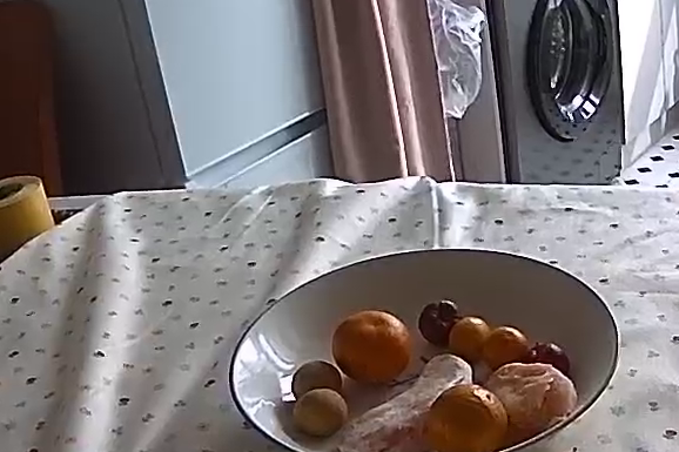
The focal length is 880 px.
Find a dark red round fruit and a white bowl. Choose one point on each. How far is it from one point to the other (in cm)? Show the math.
Dark red round fruit: at (437, 315), depth ~ 51.0 cm
White bowl: at (542, 299), depth ~ 50.1 cm
Offset in the image plane ~ 6.2 cm
Depth offset = 51.0 - 50.1 = 0.9 cm
Distance = sqrt(offset in the image plane**2 + depth offset**2) = sqrt(6.2**2 + 0.9**2) = 6.3 cm
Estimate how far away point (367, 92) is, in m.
1.51
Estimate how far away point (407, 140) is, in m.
1.57
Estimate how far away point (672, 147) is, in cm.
254.3
